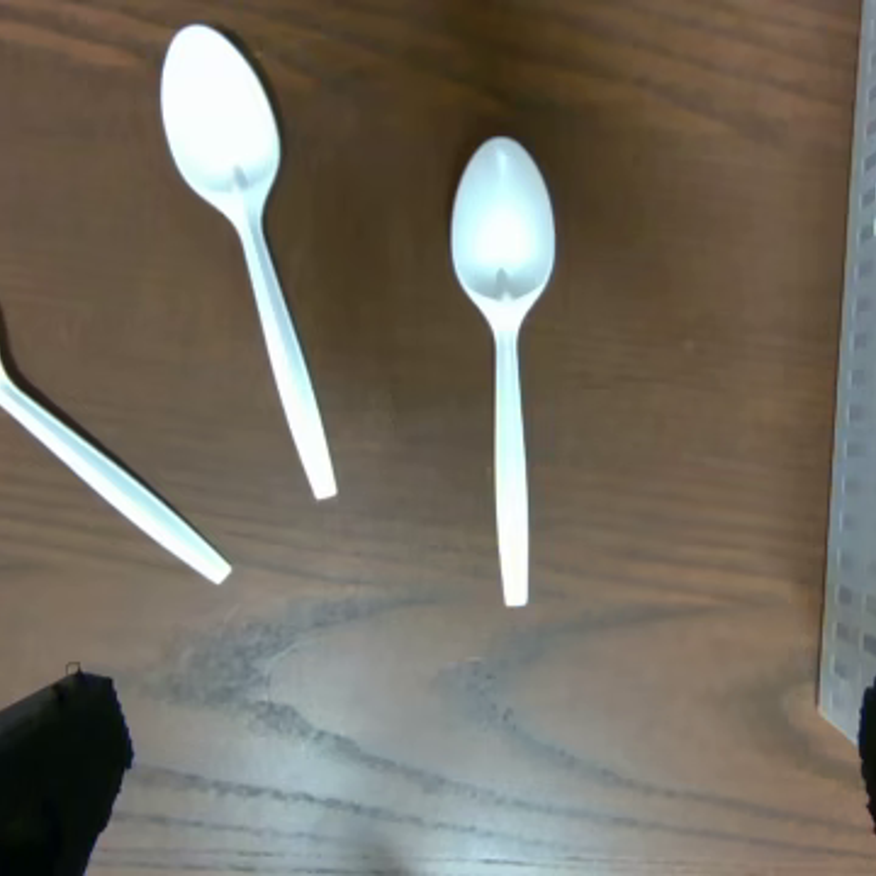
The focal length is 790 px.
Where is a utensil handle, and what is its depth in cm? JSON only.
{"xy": [113, 483], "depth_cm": 28.0}
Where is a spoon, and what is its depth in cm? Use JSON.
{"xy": [502, 222], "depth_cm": 28.7}
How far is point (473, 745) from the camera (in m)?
0.295
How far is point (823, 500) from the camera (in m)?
0.310
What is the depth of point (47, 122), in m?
0.281
